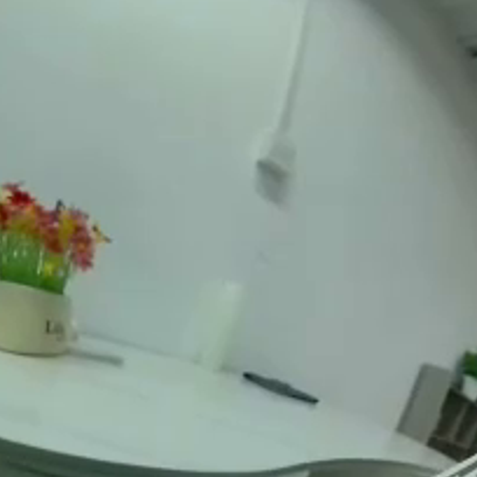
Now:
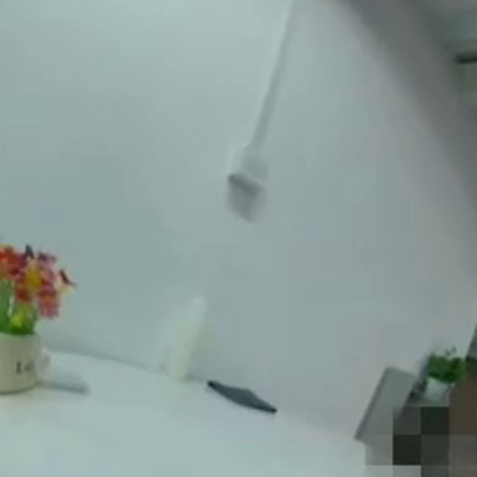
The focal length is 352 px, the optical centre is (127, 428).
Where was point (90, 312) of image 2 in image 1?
[120, 302]
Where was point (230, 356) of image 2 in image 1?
[264, 349]
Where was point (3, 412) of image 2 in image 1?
[30, 370]
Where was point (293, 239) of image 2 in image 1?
[323, 228]
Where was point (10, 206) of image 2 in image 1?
[36, 189]
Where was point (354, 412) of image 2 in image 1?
[394, 407]
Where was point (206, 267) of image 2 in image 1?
[238, 254]
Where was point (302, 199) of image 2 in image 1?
[330, 188]
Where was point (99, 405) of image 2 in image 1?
[134, 379]
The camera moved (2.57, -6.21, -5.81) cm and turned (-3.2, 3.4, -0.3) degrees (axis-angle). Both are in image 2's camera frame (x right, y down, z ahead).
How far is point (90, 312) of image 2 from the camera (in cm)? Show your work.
Match in image 1: (120, 302)
Lens distortion: too large to triangulate
Estimated depth ≈ 80.4 cm
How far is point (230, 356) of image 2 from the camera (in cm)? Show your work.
Match in image 1: (264, 349)
Lens distortion: too large to triangulate
Estimated depth ≈ 99.5 cm
